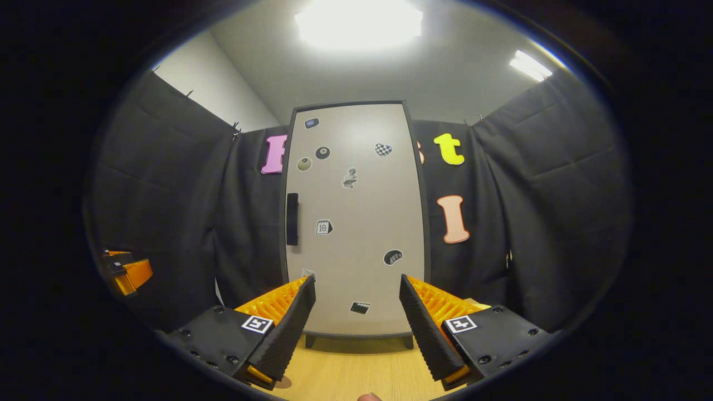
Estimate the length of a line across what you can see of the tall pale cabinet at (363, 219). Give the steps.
Actual span ≈ 34.0 cm
Edges: (285, 221), (424, 218)
Span in the image = √((424 - 285)² + (221 - 218)²) = 139 px
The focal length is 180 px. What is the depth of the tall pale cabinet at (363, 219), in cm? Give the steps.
Depth = focal length × actual span / span in the image = 180 × 34.0 / 139 = 44.0 cm
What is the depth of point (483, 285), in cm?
78.5
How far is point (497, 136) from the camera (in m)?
0.788
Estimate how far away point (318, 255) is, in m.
0.418
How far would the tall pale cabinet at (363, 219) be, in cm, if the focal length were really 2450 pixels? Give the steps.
Depth = focal length × actual span / span in the image = 2450 × 34.0 / 139 = 599.3 cm
